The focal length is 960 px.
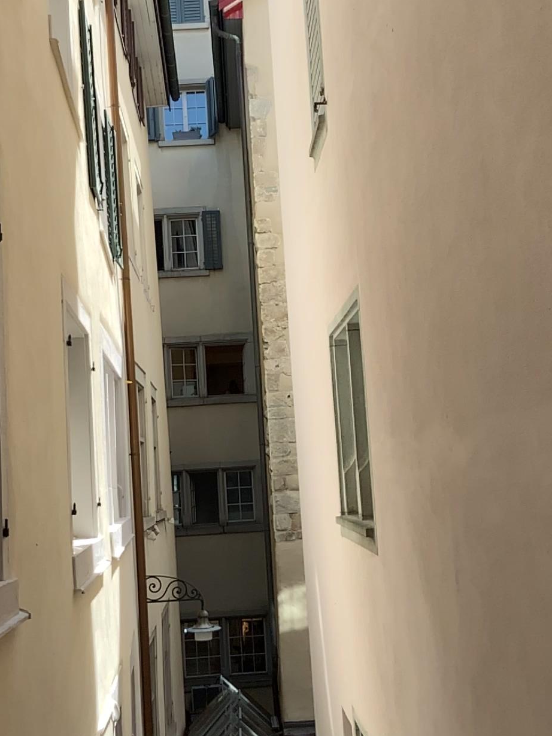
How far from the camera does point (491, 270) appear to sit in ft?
9.17

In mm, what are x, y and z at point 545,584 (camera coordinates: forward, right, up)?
(2472, 691, -558)

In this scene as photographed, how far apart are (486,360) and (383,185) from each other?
1657 millimetres

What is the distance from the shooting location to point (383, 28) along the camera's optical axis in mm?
4178

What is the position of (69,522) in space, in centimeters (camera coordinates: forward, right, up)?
(488, -106, -79)

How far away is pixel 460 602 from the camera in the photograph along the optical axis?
339 cm

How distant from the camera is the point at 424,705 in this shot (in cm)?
405

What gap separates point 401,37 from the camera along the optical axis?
3782 mm

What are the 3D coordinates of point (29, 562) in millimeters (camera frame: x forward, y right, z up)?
(3984, -1034, -813)

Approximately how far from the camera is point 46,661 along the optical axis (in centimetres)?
407

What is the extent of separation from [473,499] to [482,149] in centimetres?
113

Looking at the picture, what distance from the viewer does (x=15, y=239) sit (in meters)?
3.93

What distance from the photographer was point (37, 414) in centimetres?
437

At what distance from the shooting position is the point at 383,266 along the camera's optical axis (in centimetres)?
450
